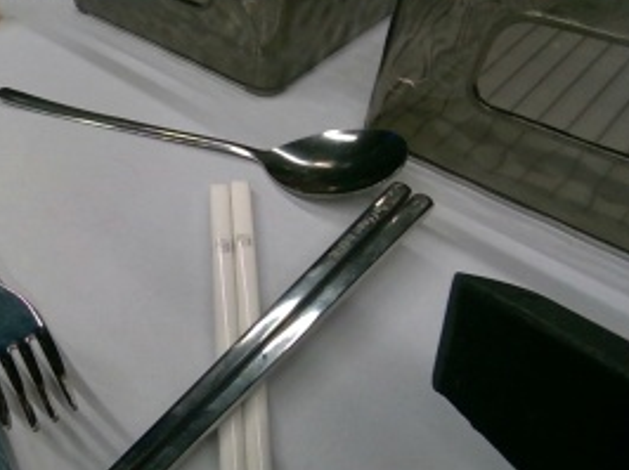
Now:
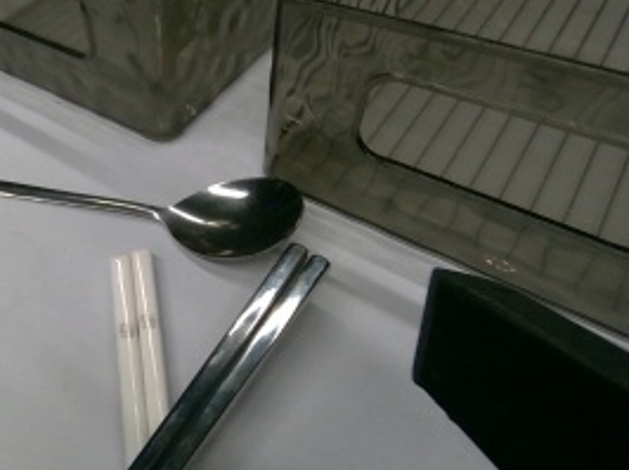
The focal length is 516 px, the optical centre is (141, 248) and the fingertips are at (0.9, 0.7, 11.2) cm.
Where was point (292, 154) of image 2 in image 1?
[395, 115]
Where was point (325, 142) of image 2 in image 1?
[436, 101]
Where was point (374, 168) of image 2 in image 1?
[490, 123]
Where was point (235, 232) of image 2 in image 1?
[334, 174]
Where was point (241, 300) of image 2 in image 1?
[332, 237]
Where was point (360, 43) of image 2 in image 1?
out of view
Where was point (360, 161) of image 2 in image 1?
[475, 116]
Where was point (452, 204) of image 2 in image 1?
[573, 159]
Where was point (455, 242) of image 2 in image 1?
[565, 202]
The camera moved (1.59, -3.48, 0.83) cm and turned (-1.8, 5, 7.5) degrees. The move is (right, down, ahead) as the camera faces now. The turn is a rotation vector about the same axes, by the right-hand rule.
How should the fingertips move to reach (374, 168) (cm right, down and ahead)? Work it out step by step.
Match in image 1: (490, 123)
Lens distortion: small
Without the rotation = (490, 123) rotated by (1.8, -5, -7.5) degrees = (412, 73)
Disparity in y = 73 - 168 = -95 px
Pixels from centre = 73 - 248 = -175 px
Depth = (focal length * move down - pixels from centre * move ahead) / disparity = (516 * (-3.48) - (-175) * 0.83) / (-95) = (-1795.68 - (-145.25)) / (-95) = -1650.43 / (-95) = 17.4 cm
Right of the camera = (x - centre x) * depth / focal length = (374 - 141) * 17.4 / 516 = 7.9 cm
Down from the camera = (y - centre y) * depth / focal length = (168 - 248) * 17.4 / 516 = -2.7 cm
Offset = (right, down, depth) - fingertips = (7.9, -2.7, 17.4) - (0.9, 0.7, 11.2) = (7.0, -3.4, 6.2) cm
Between the fingers? no
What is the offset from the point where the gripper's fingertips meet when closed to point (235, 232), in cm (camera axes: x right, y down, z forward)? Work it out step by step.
Match in image 1: (334, 174)
Lens distortion: small
Without the rotation = (334, 174) rotated by (1.8, -5, -7.5) degrees = (273, 138)
Disparity in y = 138 - 232 = -94 px
Pixels from centre = 138 - 248 = -110 px
Depth = (focal length * move down - pixels from centre * move ahead) / disparity = (516 * (-3.48) - (-110) * 0.83) / (-94) = (-1795.68 - (-91.3)) / (-94) = -1704.38 / (-94) = 18.1 cm
Right of the camera = (x - centre x) * depth / focal length = (235 - 141) * 18.1 / 516 = 3.3 cm
Down from the camera = (y - centre y) * depth / focal length = (232 - 248) * 18.1 / 516 = -0.6 cm
Offset = (right, down, depth) - fingertips = (3.3, -0.6, 18.1) - (0.9, 0.7, 11.2) = (2.4, -1.3, 6.9) cm
Between the fingers? no
